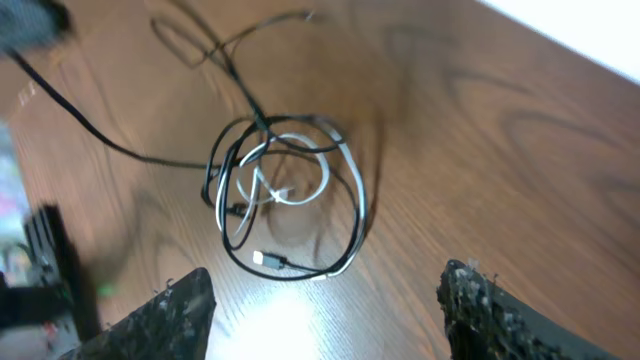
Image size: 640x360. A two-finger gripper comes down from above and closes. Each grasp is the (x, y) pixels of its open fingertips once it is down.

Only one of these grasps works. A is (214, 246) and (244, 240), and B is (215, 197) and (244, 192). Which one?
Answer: B

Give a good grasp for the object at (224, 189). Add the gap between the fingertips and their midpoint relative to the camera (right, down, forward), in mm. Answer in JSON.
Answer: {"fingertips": [[215, 187], [241, 185]], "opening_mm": 45, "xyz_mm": [-130, 12, 477]}

